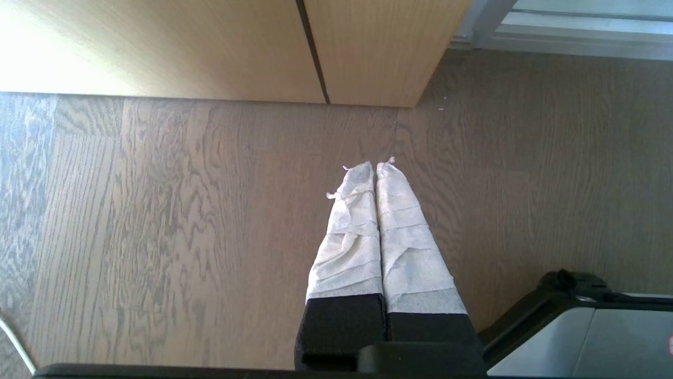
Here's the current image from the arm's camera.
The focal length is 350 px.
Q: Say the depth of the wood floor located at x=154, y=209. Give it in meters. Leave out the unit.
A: 0.639
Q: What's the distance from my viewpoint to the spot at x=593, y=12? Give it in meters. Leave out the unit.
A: 0.551
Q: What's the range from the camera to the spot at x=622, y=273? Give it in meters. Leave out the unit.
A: 0.590
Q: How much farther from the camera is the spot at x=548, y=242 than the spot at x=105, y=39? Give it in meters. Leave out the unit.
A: 0.175
